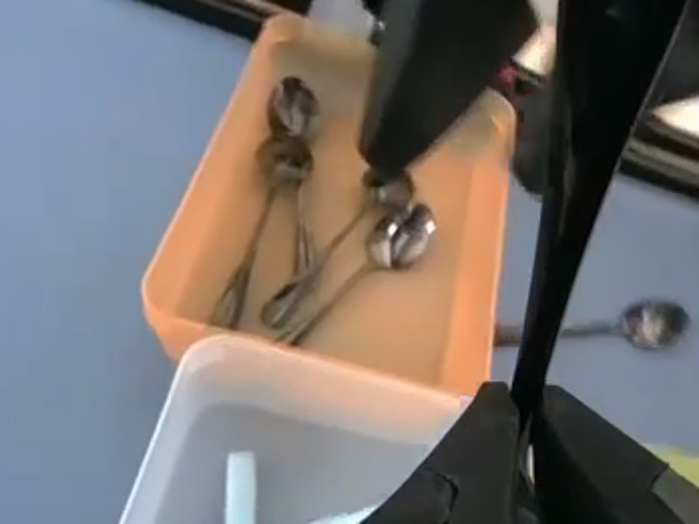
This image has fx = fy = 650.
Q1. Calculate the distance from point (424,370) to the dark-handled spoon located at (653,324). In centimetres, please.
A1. 18.9

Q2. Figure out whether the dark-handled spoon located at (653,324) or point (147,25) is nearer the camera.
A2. dark-handled spoon located at (653,324)

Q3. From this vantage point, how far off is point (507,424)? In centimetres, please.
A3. 8.3

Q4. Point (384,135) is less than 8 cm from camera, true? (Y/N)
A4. N

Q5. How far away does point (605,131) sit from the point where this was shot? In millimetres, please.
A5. 76

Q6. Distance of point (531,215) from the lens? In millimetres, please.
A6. 517

